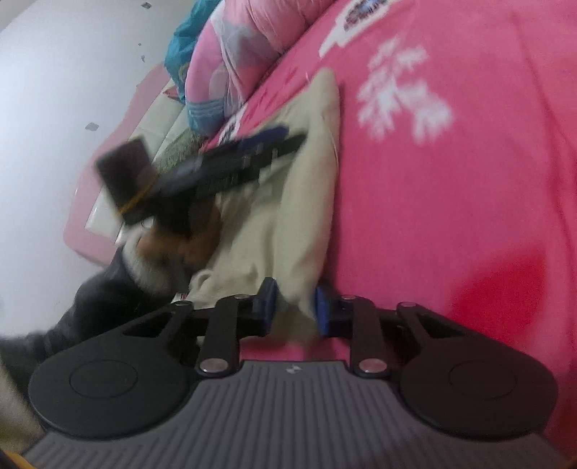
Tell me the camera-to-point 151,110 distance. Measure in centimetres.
134.0 cm

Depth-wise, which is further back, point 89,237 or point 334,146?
Point 89,237

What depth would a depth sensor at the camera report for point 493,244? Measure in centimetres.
8.1 cm

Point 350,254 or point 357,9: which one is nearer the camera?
Point 350,254

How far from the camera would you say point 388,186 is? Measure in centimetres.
14.4 cm

